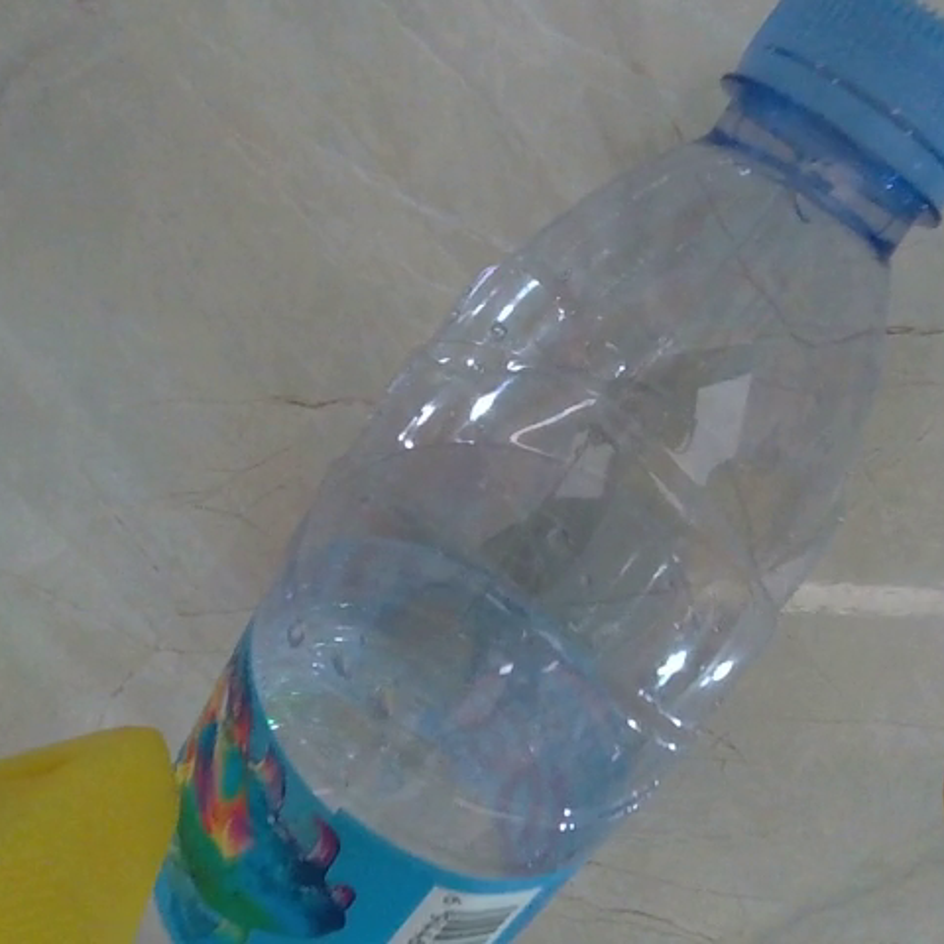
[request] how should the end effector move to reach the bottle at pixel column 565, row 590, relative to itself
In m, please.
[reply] Expressed in the hand's own frame, the displacement to the bottle at pixel column 565, row 590 is 0.001 m to the right, 0.012 m up and 0.020 m forward.
